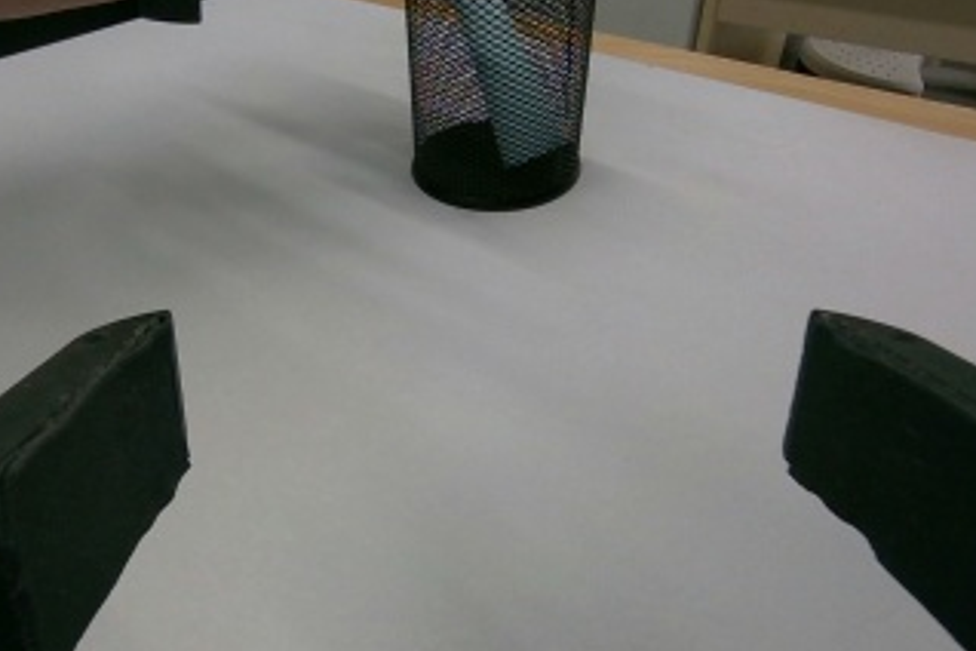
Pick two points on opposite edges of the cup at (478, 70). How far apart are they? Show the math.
Physical size ≈ 7.5 cm
Endpoints: (410, 67), (585, 76)
Size in pixels = √((585 − 410)² + (76 − 67)²) = 175 px
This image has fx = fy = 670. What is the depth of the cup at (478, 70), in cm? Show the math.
Distance from the camera = focal length × physical size / size in pixels = 670 × 7.5 / 175 = 28.7 cm
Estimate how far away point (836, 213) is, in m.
0.290
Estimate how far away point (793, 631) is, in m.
0.156
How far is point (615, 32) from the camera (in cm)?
151.1
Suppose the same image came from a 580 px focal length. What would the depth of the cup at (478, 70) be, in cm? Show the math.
Distance from the camera = focal length × physical size / size in pixels = 580 × 7.5 / 175 = 24.9 cm
